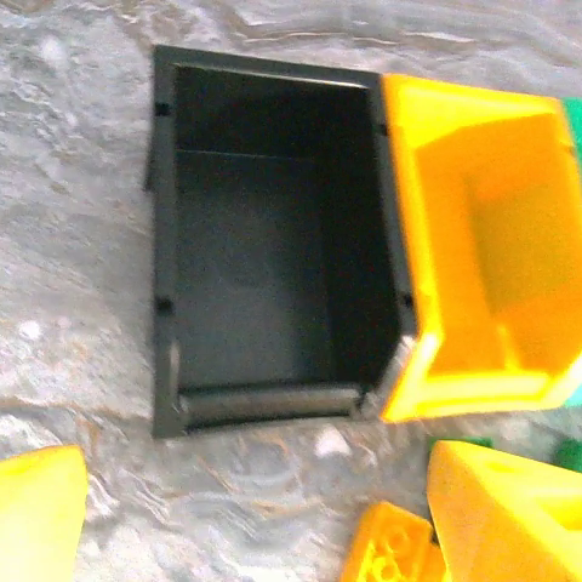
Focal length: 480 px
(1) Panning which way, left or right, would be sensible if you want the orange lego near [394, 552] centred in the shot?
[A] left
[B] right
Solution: B
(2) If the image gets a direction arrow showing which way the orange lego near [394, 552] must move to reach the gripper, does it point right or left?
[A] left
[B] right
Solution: A
